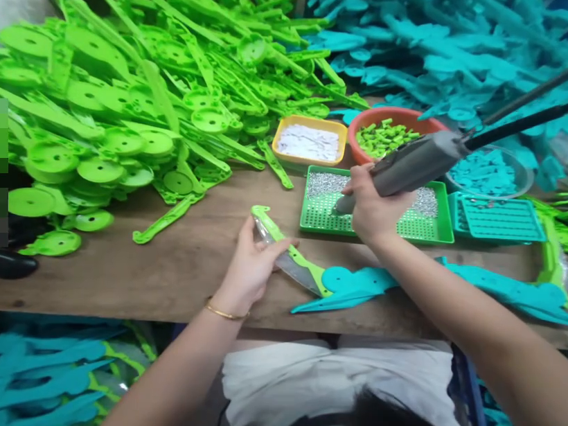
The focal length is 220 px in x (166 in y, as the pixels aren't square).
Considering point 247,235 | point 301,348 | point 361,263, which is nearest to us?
point 247,235

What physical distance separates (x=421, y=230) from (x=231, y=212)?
0.322 m

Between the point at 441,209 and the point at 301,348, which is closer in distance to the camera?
the point at 441,209

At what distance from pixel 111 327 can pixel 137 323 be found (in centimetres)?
5.8

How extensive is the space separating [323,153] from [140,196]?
312 millimetres

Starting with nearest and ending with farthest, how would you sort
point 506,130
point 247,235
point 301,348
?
point 506,130 < point 247,235 < point 301,348

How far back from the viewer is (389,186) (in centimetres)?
21.5

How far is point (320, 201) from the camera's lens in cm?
36.9

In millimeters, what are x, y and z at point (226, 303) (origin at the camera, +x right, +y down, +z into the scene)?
(-61, 129, 231)

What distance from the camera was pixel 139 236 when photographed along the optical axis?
13.28 inches

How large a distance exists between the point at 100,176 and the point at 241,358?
18.17 inches

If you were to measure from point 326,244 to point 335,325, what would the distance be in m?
0.153

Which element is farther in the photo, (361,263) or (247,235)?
(361,263)

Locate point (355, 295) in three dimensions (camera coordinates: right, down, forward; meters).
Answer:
(0.096, 0.145, 0.272)

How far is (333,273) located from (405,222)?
0.181 metres

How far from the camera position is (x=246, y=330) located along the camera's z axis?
455 mm

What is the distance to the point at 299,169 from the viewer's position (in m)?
0.421

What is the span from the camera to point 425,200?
0.366 metres

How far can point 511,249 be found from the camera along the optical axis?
0.347m

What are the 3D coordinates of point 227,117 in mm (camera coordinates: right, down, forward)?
(-70, -163, 307)

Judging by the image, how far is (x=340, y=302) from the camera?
0.885 feet

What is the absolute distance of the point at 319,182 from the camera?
37.8 centimetres
